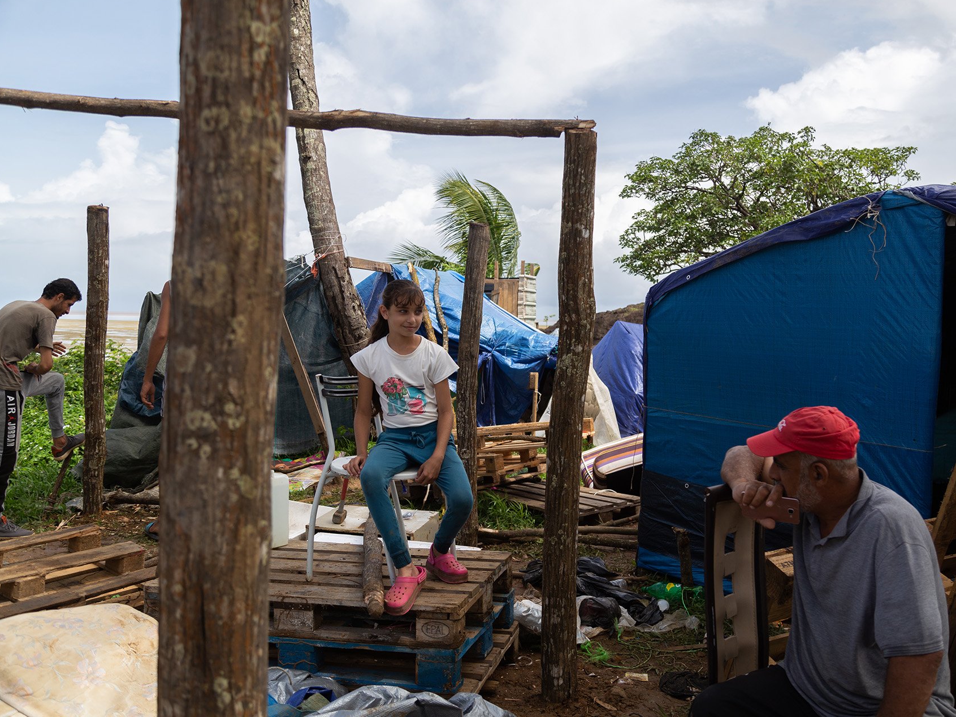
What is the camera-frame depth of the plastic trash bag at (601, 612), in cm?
510.5
